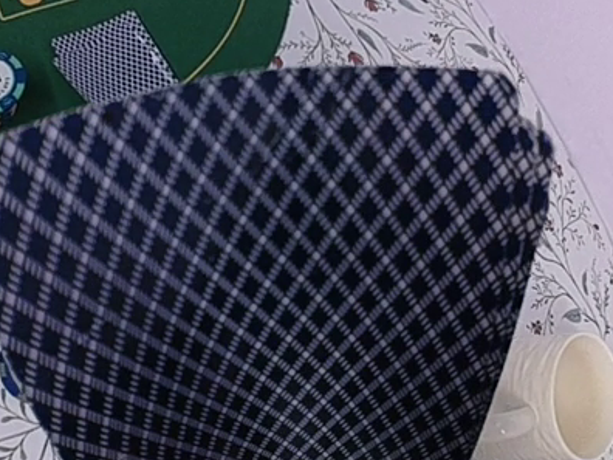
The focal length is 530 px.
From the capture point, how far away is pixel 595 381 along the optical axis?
0.332 m

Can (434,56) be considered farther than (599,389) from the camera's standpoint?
Yes

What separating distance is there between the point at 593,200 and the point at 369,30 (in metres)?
0.311

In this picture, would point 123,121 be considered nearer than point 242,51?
Yes

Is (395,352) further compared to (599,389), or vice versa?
(599,389)

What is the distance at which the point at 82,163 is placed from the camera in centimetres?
4.4

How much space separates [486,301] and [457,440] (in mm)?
24

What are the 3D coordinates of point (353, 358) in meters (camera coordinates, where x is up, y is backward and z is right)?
(-0.017, -0.066, 0.006)

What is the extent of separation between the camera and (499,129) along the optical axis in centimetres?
5.3

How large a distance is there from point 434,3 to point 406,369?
504 mm

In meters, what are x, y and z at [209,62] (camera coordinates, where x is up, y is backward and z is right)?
(0.113, -0.341, -0.066)

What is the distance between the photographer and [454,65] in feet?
1.546

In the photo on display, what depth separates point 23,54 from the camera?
10.96 inches

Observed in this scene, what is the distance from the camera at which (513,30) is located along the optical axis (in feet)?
1.702

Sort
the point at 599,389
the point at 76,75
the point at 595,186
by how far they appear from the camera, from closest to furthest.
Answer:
the point at 76,75, the point at 599,389, the point at 595,186

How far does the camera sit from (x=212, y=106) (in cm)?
4.8

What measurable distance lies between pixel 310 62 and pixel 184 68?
102mm

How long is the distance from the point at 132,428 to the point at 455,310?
0.041 meters

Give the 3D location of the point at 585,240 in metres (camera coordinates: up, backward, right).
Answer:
(-0.015, -0.492, 0.287)

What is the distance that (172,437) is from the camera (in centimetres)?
6.3

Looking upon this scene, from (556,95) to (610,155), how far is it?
0.088 m

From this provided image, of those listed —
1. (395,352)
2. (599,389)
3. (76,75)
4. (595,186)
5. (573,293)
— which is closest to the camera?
(395,352)

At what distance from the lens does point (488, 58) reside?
0.505 meters
